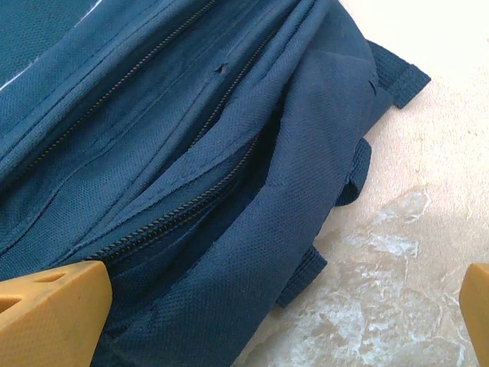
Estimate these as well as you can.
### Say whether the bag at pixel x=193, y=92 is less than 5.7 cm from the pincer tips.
nope

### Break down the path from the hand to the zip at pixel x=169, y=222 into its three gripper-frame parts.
3.5 cm left / 0.7 cm up / 1.5 cm forward

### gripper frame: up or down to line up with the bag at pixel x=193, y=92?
up

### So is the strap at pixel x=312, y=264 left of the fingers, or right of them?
right

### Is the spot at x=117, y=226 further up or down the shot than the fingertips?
up

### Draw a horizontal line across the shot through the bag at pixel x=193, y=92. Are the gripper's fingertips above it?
nope

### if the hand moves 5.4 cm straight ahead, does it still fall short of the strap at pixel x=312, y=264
nope

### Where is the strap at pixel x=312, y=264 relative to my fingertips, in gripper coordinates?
1.2 cm right / 3.2 cm down / 3.9 cm forward

